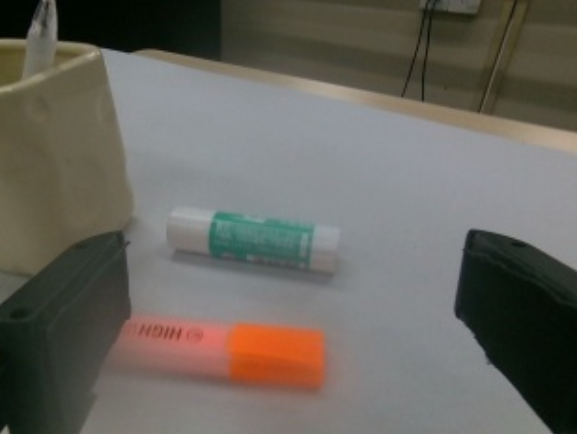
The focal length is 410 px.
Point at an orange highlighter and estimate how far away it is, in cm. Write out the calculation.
Pixel: (251, 352)
Endpoints: (216, 376), (221, 323)
Apparent size = sqrt((221 - 216)^2 + (376 - 323)^2) = 53 px
True size: about 2.2 cm
Distance = focal length * true size / apparent size = 410 * 2.2 / 53 = 17.0 cm
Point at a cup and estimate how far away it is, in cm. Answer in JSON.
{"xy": [8, 141], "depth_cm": 16.6}
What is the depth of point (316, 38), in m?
1.49
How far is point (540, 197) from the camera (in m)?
0.28
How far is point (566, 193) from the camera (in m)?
0.28
